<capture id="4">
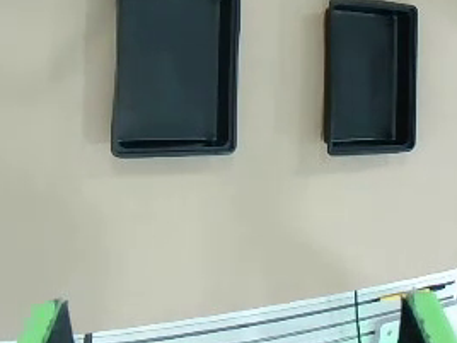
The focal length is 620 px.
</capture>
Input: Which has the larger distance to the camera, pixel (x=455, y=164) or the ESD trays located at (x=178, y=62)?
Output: Seen from the camera, of pixel (x=455, y=164) and the ESD trays located at (x=178, y=62) the further one is pixel (x=455, y=164).
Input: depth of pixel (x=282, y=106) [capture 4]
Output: The camera's distance to pixel (x=282, y=106) comes out to 71.6 cm.
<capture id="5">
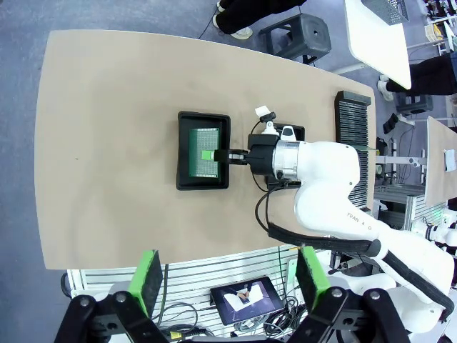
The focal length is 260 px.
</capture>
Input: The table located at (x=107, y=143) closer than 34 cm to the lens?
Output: nope
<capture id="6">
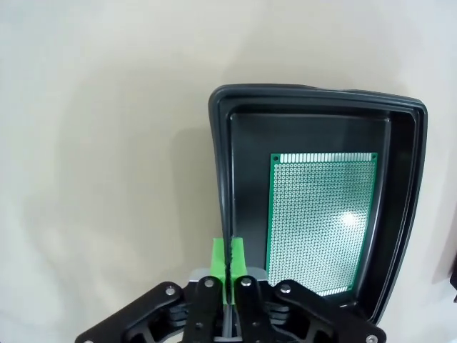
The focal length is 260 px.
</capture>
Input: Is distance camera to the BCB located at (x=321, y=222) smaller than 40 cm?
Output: yep
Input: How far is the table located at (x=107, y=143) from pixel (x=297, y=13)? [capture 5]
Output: The distance separating the table located at (x=107, y=143) and pixel (x=297, y=13) is roughly 196.1 cm.
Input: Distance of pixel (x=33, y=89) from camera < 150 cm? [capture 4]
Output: yep
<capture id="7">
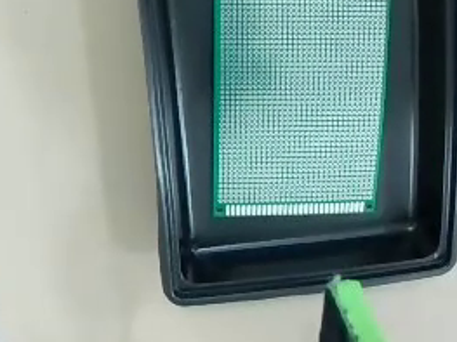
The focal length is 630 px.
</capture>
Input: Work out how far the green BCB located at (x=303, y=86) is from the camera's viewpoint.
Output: Looking through the camera, the green BCB located at (x=303, y=86) is about 28.1 cm away.
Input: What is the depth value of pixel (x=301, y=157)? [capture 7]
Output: The distance from the camera to pixel (x=301, y=157) is 29.4 cm.
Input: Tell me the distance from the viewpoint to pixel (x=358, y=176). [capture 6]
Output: From the look of it, pixel (x=358, y=176) is 16.5 cm from the camera.
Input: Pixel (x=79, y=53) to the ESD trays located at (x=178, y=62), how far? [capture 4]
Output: As the crow flies, pixel (x=79, y=53) to the ESD trays located at (x=178, y=62) is 10.9 cm.
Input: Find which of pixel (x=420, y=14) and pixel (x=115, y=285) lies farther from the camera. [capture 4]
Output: Looking at pixel (x=420, y=14) and pixel (x=115, y=285), the one further back is pixel (x=420, y=14).
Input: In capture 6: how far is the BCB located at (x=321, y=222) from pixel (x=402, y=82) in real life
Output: The distance from pixel (x=402, y=82) to the BCB located at (x=321, y=222) is 12.1 cm.
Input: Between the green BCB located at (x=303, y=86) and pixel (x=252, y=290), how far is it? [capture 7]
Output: The estimated distance from the green BCB located at (x=303, y=86) to pixel (x=252, y=290) is 9.6 cm.
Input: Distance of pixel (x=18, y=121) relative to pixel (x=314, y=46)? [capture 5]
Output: Straight-line distance, pixel (x=314, y=46) to pixel (x=18, y=121): 181.1 cm.
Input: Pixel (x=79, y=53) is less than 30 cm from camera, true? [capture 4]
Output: nope
